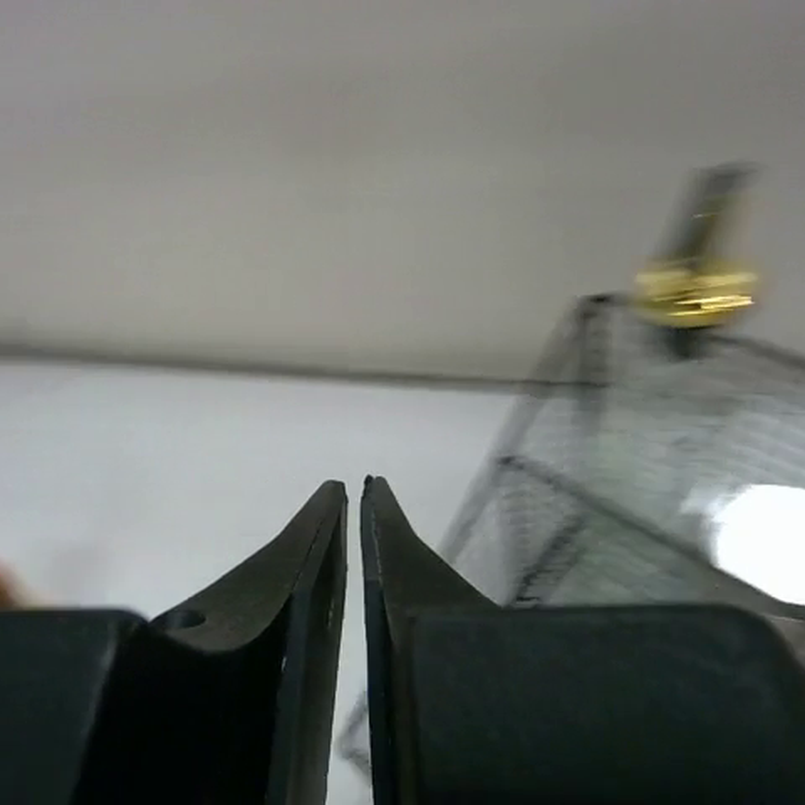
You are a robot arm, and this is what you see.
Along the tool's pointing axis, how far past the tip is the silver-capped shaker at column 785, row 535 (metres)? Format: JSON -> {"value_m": 0.054}
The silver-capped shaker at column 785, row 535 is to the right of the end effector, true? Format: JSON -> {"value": true}
